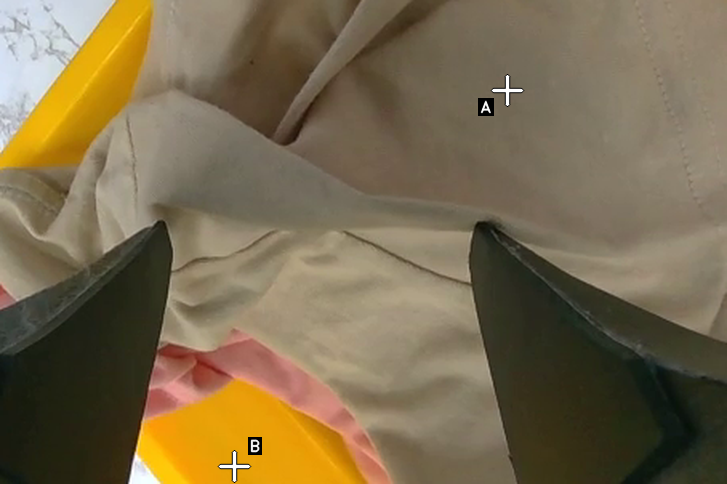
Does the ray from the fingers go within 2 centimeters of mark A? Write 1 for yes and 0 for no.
0

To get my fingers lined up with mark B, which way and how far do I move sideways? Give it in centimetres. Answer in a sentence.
I'd say 3.2 centimeters left.

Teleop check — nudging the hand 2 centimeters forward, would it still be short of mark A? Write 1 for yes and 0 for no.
1

